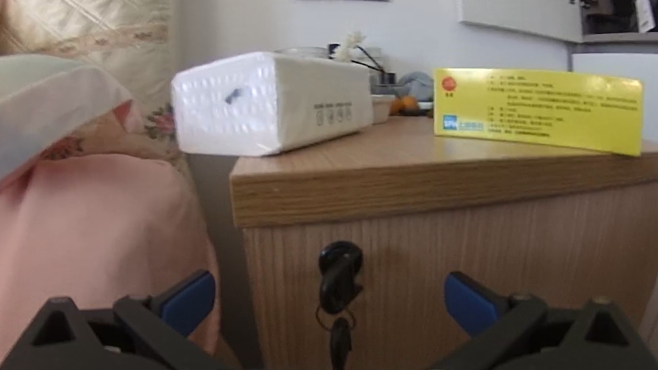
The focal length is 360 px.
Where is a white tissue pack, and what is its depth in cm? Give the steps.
Position in the image: (273, 104)
Endpoints: (267, 51), (287, 150)
Apparent span = sqrt((287 - 267)**2 + (150 - 51)**2) = 101 px
Physical span ~ 5.5 cm
Depth = focal length * physical span / apparent span = 360 * 5.5 / 101 = 19.6 cm
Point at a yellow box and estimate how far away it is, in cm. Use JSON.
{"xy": [538, 111], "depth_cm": 22.1}
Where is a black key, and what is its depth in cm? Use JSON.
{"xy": [340, 271], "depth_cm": 15.9}
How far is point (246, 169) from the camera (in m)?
0.169
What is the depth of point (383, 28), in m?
0.596
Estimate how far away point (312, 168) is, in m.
0.166
